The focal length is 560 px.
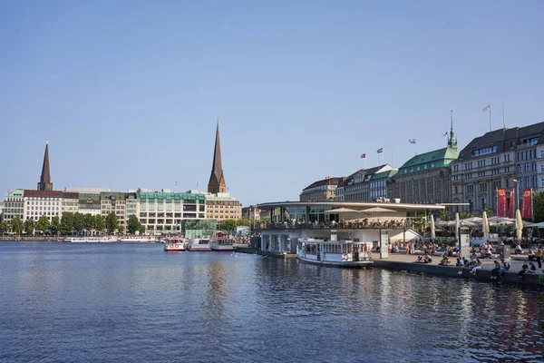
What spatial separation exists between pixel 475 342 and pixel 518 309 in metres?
10.0

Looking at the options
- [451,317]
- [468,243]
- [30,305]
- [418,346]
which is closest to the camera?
[418,346]

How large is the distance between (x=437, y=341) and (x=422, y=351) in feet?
7.59

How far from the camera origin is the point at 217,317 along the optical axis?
37.9 meters

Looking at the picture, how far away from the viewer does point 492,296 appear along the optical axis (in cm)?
4391

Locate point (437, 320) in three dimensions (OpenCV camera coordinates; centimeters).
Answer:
(1040, 875, 3528)

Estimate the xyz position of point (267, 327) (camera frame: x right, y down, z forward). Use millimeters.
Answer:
(-250, 8915, 34375)

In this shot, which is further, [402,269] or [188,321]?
[402,269]

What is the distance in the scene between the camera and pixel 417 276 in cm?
5906

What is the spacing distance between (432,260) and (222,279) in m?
24.4

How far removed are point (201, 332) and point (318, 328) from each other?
6966mm

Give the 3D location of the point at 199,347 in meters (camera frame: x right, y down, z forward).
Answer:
(-3.81, 8.75, 29.69)

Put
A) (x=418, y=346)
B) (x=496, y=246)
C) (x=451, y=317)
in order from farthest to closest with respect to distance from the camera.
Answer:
(x=496, y=246), (x=451, y=317), (x=418, y=346)

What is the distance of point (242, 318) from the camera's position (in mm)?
37312

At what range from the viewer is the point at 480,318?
3544 cm

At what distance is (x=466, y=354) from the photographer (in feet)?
90.2

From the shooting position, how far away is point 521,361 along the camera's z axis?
25891 millimetres

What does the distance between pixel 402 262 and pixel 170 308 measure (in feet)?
109

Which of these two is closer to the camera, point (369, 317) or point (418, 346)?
point (418, 346)

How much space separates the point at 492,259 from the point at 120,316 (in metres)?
43.4

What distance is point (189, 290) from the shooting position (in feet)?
172

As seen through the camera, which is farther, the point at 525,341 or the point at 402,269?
the point at 402,269

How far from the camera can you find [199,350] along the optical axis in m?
29.0
